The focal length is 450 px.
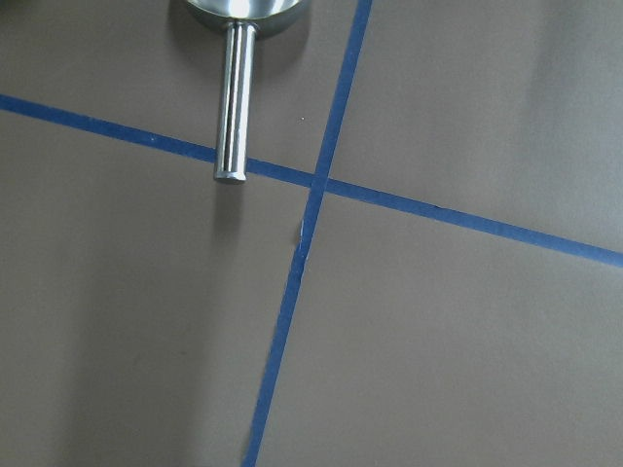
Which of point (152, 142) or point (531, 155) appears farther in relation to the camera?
point (531, 155)

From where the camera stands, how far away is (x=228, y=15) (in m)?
0.284

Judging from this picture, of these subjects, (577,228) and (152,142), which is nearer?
(152,142)

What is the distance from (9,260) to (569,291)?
39.6 centimetres

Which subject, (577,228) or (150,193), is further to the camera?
(577,228)

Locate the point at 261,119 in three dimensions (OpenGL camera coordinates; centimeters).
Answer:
(-3.6, 7.9, -31.3)

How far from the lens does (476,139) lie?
1.065 ft

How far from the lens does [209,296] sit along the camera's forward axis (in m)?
0.313

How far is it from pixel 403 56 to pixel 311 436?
10.92 inches

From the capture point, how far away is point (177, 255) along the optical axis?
0.311m

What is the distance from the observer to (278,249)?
12.43 inches

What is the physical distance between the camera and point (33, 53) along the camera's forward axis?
0.988 feet

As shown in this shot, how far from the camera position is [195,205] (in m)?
0.311

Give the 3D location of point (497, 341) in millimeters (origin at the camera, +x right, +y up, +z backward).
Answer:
(135, -80, -328)

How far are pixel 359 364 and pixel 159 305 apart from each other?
0.480 feet

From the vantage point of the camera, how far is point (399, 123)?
0.320 meters

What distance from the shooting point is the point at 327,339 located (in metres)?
0.319

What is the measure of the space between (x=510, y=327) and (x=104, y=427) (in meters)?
0.295

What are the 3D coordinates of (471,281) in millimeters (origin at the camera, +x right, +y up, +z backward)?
(115, -36, -326)

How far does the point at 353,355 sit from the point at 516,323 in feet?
0.400

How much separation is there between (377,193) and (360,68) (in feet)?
0.291
